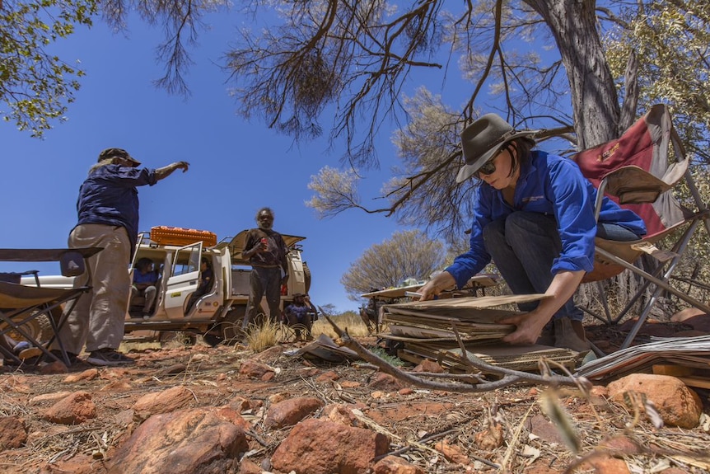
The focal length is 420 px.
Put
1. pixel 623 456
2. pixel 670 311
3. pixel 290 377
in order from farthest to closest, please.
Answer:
pixel 670 311, pixel 290 377, pixel 623 456

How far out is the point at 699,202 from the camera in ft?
7.13

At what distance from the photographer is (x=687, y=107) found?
6.20 meters

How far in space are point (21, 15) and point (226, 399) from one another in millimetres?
6333

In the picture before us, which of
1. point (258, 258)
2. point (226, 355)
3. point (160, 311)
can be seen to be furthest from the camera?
point (160, 311)

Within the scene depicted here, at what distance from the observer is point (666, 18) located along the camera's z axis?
568 cm

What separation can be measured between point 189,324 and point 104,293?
3.60 metres

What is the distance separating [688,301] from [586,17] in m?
3.59

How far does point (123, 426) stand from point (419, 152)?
689cm

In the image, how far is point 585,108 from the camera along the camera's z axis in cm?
404

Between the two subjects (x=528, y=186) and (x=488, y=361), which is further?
(x=528, y=186)

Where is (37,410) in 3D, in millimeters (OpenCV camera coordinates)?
(-1017, 557, 1339)

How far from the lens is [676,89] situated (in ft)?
19.9

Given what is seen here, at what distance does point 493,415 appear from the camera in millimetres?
1056

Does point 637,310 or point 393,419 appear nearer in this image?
point 393,419

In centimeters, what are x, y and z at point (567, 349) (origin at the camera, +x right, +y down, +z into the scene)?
(72, 38, 142)

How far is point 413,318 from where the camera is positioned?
5.58ft

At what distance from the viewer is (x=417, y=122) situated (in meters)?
7.59

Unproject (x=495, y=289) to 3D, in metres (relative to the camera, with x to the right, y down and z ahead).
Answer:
(3.02, 1.13, 8.98)

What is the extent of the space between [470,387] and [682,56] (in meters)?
7.83

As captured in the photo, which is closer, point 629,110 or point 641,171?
point 641,171

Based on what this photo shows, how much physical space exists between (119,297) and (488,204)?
251cm

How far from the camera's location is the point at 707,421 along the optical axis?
1006 millimetres
